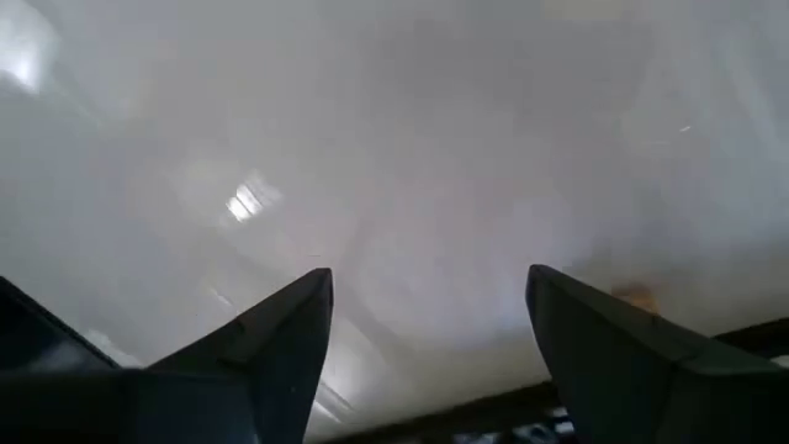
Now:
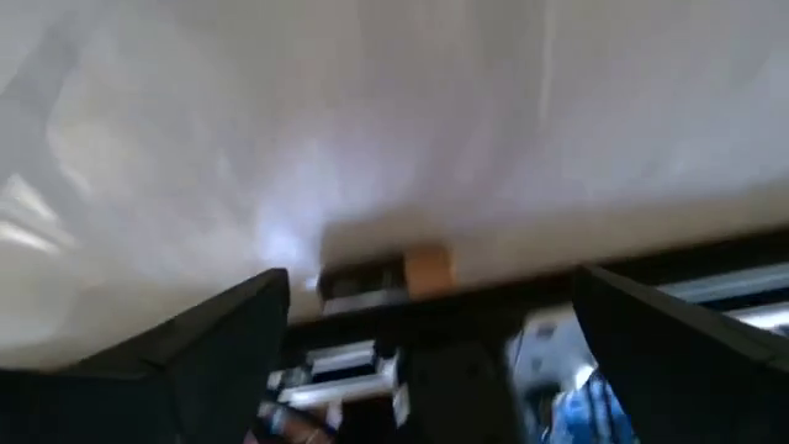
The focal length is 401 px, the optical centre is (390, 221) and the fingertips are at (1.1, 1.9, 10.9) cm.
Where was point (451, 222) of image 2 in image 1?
[640, 267]
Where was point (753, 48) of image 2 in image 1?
out of view
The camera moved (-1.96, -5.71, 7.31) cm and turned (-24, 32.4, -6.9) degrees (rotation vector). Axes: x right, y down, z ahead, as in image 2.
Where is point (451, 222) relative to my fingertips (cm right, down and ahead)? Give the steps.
In image 1: (640, 267)
Lens distortion: small
Without the rotation = (640, 267) rotated by (24, -32.4, 6.9) degrees = (391, 111)
Parallax in y = 111 - 222 = -111 px
Pixels from centre = 111 - 221 = -110 px
Depth = (focal length * move down - pixels from centre * move ahead) / parallax = (401 * (-5.71) - (-110) * 7.31) / (-111) = (-2289.71 - (-804.1)) / (-111) = -1485.61 / (-111) = 13.4 cm
Right of the camera = (x - centre x) * depth / focal length = (451 - 390) * 13.4 / 401 = 2.0 cm
Down from the camera = (y - centre y) * depth / focal length = (222 - 221) * 13.4 / 401 = 0.0 cm
From the fingertips = (right, down, depth) - fingertips = (2.0, 0.0, 13.4) - (1.1, 1.9, 10.9) = (0.9, -1.9, 2.5) cm
Is that point where the fingertips would close? no
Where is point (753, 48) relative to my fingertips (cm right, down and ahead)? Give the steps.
In image 1: out of view, so can't triangulate
Depth by eye ≈ 9.6 cm
Right of the camera = (x - centre x) * depth / focal length = (753 - 390) * 9.6 / 401 = 8.7 cm
Down from the camera = (y - centre y) * depth / focal length = (48 - 221) * 9.6 / 401 = -4.1 cm
From the fingertips = (right, down, depth) - fingertips = (8.7, -4.1, 9.6) - (1.1, 1.9, 10.9) = (7.6, -6.0, -1.3) cm
Is that point where the fingertips would close? no
